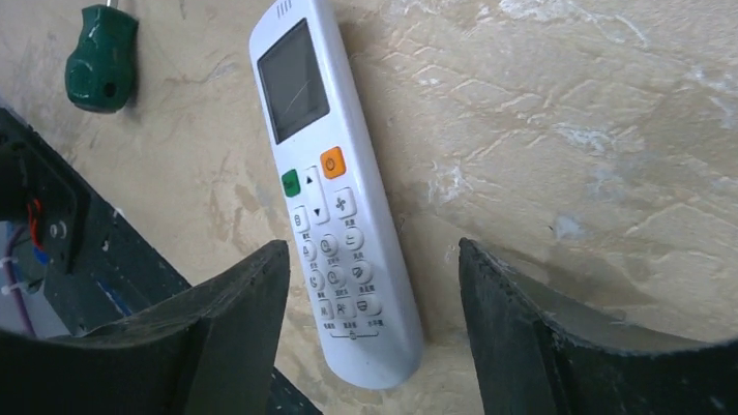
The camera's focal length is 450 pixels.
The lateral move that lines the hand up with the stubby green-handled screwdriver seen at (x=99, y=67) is 15 centimetres to the left.
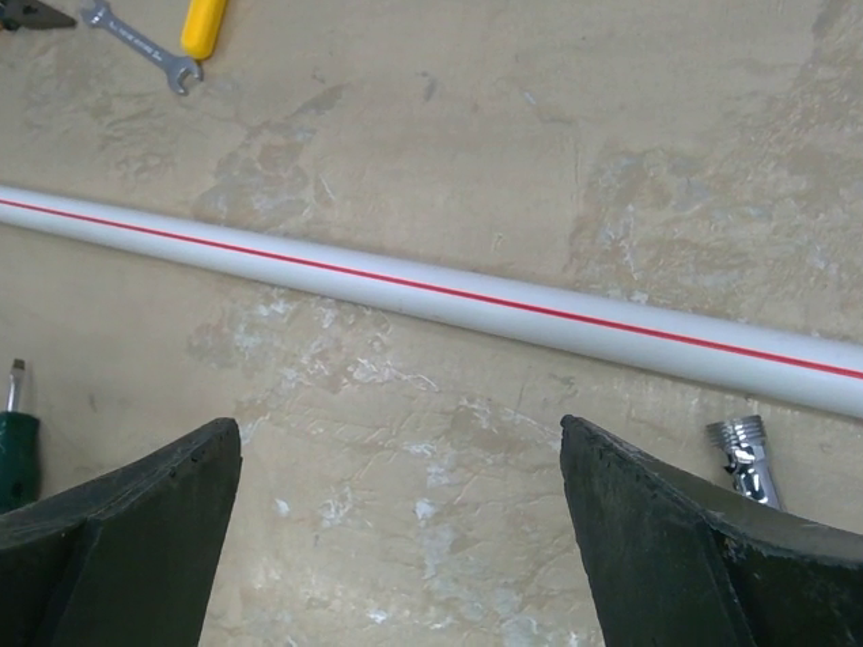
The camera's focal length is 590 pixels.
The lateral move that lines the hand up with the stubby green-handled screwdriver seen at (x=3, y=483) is 23 centimetres to the left.
